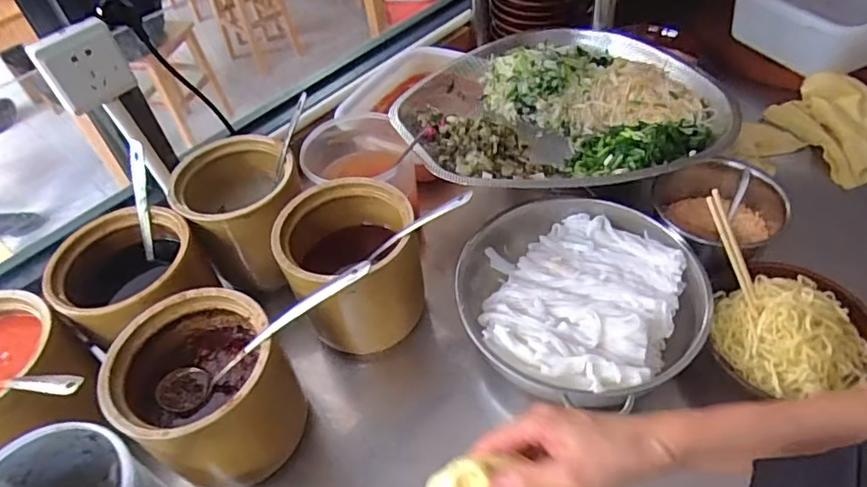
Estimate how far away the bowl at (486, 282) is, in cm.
68.0
